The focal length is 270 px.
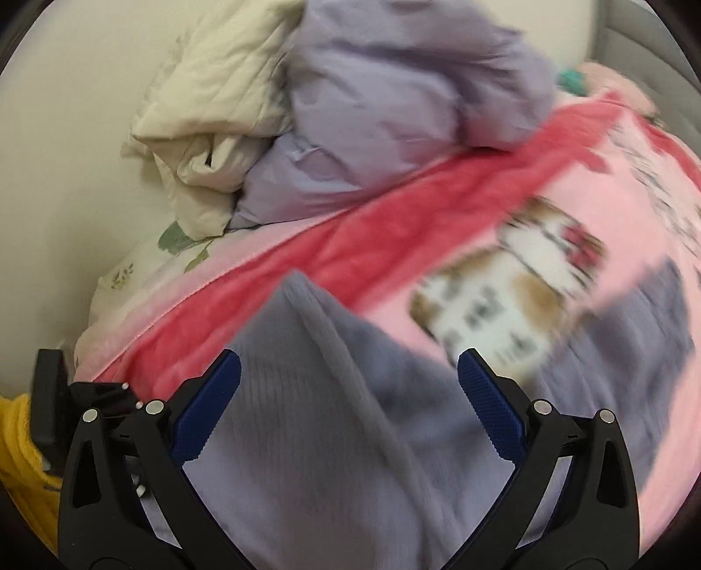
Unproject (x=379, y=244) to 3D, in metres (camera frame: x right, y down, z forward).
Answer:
(0.027, -0.031, 0.252)

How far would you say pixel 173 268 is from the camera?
315 mm

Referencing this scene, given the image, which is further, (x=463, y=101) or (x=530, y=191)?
(x=530, y=191)

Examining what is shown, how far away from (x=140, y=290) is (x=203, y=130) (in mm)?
253

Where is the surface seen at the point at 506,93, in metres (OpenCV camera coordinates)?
(0.149, -0.175, 0.179)

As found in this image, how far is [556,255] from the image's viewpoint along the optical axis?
21.0cm

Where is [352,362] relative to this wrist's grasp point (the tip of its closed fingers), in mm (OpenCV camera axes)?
(0, 16, 32)

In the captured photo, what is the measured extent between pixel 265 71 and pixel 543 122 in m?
0.304

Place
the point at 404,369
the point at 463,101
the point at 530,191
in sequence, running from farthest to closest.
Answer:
the point at 530,191 > the point at 463,101 > the point at 404,369

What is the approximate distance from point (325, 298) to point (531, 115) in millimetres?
283

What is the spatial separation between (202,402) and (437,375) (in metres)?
0.141

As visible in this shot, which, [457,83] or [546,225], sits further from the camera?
[546,225]

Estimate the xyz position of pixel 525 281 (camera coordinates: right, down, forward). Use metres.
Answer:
(0.158, 0.003, 0.206)

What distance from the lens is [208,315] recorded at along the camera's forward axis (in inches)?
9.65

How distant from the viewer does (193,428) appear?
6.6cm

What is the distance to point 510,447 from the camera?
0.060 metres

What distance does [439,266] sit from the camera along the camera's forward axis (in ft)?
0.760

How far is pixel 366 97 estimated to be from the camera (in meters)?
0.185

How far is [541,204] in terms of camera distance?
0.241 metres

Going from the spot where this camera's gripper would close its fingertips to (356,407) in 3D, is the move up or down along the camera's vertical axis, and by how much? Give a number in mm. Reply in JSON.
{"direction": "down", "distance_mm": 42}

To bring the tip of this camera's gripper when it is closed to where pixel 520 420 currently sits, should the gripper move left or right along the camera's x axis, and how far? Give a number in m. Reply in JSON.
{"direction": "right", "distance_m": 0.050}

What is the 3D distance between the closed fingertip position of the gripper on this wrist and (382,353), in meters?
0.049

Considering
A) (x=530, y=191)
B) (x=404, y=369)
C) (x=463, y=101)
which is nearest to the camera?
(x=404, y=369)

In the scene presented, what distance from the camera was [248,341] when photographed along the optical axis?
0.179 m

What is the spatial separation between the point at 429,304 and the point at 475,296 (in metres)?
0.041

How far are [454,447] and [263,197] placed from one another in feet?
0.895
